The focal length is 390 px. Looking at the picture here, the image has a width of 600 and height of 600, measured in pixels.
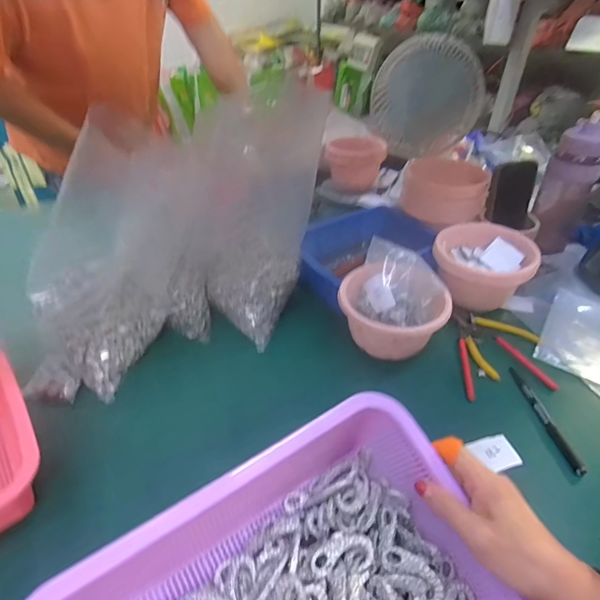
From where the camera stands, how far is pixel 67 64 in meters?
0.778

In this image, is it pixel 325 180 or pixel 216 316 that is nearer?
pixel 216 316

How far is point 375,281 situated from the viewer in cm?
57.3

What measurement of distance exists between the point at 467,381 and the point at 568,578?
287 millimetres

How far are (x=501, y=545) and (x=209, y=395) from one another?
1.201ft

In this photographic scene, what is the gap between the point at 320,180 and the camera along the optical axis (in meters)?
1.037

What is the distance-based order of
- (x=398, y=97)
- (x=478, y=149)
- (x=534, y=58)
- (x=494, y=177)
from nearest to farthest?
(x=494, y=177), (x=398, y=97), (x=478, y=149), (x=534, y=58)

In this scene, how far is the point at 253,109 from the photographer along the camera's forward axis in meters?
0.465

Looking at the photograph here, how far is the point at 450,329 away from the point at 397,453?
0.300 meters

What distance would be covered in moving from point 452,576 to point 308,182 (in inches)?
18.44

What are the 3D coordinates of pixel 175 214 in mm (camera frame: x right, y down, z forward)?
(-175, -119, 548)

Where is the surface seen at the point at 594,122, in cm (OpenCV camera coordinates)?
(47.0, -28.3, 61.8)

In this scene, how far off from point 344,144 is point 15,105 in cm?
69.0

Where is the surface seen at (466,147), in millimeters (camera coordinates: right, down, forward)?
(415, -378, 965)

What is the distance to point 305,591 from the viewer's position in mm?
279

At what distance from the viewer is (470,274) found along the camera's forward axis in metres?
0.607

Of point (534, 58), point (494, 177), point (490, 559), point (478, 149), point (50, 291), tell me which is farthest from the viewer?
point (534, 58)

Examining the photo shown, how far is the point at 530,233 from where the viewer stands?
68.0cm

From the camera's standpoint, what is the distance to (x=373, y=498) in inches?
13.09

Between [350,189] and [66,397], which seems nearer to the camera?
[66,397]

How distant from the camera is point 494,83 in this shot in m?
1.030

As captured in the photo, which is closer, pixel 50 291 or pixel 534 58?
pixel 50 291

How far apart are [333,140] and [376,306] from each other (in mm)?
569
